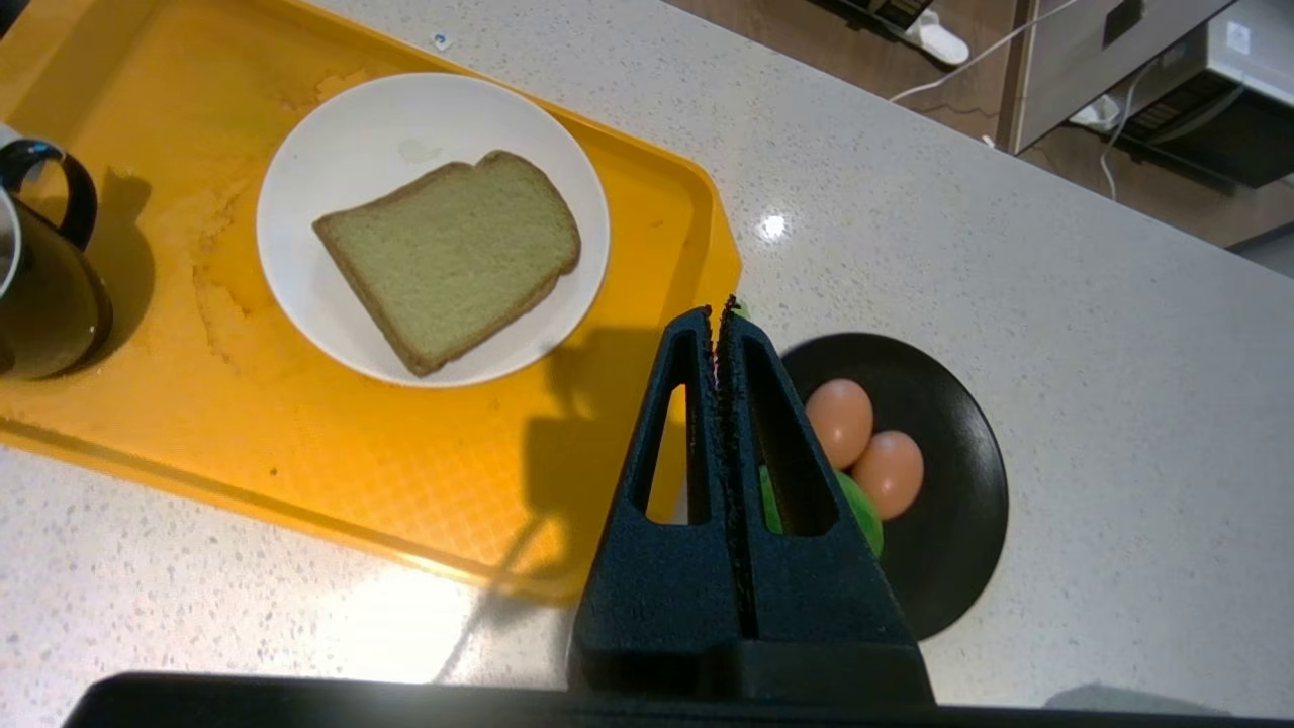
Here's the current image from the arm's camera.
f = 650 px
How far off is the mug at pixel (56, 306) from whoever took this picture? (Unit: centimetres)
30 cm.
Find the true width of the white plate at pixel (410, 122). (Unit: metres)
0.20 m.
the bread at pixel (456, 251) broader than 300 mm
No.
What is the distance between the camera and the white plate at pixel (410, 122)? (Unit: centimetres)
40 cm.
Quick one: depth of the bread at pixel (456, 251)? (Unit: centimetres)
38 cm.
